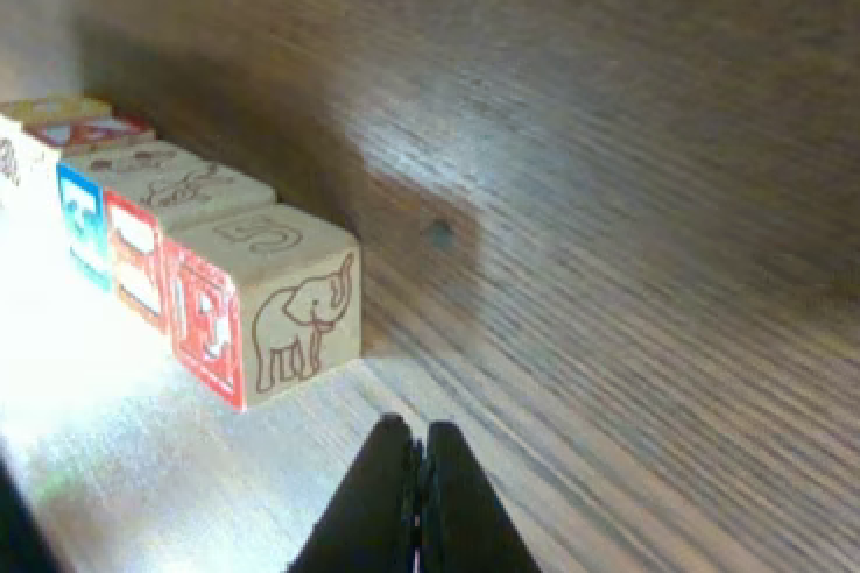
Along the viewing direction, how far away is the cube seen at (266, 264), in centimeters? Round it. 15 cm
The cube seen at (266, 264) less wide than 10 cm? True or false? true
